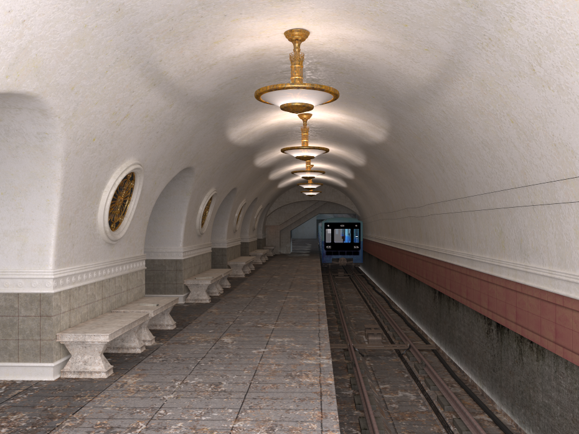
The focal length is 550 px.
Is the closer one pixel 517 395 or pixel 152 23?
pixel 152 23

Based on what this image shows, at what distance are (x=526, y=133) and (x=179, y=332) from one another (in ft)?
19.4

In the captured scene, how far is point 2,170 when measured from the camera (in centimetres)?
593

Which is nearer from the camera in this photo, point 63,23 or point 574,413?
point 63,23

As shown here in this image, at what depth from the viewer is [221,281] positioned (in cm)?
1518

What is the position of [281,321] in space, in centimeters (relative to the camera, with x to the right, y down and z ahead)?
(-14, 187, 987)

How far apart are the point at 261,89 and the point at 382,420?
4822mm

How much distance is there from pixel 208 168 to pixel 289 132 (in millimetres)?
2465

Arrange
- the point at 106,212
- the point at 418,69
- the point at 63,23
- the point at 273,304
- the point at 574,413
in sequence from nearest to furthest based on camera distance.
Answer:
the point at 63,23 → the point at 574,413 → the point at 418,69 → the point at 106,212 → the point at 273,304

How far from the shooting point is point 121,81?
588 cm

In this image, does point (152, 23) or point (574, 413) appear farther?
point (574, 413)

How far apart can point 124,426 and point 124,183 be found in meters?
4.37

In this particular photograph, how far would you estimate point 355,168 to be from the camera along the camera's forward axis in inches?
717

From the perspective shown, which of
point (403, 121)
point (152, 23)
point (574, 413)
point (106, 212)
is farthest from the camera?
point (403, 121)

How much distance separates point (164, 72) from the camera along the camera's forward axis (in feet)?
21.1

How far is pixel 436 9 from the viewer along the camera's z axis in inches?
200

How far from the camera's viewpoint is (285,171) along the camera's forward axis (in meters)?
21.7

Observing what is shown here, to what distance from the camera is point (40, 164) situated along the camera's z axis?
5.86 m

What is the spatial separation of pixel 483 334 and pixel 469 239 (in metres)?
1.59

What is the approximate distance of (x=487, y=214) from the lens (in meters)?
8.22

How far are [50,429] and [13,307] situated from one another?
2.02 meters

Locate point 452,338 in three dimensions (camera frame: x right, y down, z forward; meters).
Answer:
(3.29, 2.45, 11.05)

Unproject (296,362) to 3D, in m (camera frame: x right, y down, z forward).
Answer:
(0.08, 1.83, 6.89)
